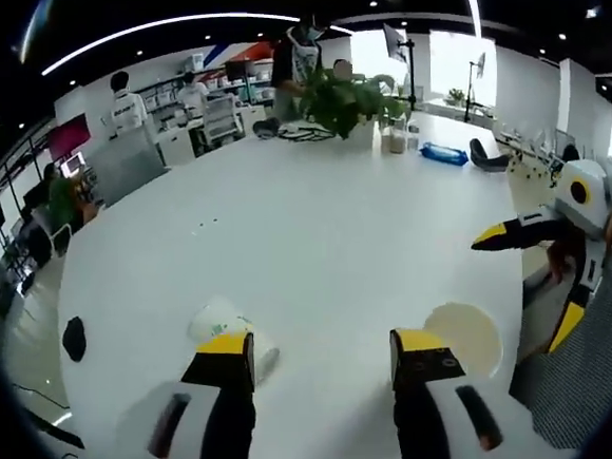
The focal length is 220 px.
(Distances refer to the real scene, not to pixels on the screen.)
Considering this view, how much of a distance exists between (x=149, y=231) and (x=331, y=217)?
1.499 ft

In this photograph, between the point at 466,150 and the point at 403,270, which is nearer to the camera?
the point at 403,270

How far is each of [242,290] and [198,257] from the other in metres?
0.129

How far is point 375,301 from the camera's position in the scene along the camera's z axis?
0.275 metres

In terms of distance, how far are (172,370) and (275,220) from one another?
33.5 centimetres

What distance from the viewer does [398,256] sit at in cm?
33.3

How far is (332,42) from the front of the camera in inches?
177.81

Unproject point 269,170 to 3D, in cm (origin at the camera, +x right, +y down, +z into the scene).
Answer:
(-11.4, -18.2, 66.7)

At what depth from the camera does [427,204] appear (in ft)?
1.449

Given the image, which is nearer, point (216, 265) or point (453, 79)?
point (216, 265)

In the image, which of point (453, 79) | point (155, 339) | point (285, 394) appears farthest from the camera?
point (453, 79)

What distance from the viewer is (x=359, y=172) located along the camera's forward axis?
59.5 centimetres

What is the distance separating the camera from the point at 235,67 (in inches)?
120.72

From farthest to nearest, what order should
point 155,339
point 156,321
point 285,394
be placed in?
point 156,321
point 155,339
point 285,394

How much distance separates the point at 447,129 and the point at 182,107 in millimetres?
3943

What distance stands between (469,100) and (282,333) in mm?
3129

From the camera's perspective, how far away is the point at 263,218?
456 millimetres

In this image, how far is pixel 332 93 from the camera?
0.605 m

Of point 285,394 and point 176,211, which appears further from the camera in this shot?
point 176,211

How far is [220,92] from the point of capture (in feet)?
13.928

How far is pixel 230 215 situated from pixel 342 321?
0.341 meters

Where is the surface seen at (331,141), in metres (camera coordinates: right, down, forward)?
(0.102, -0.355, 0.852)

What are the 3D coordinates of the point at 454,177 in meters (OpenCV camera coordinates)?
(0.435, -0.153, 0.540)
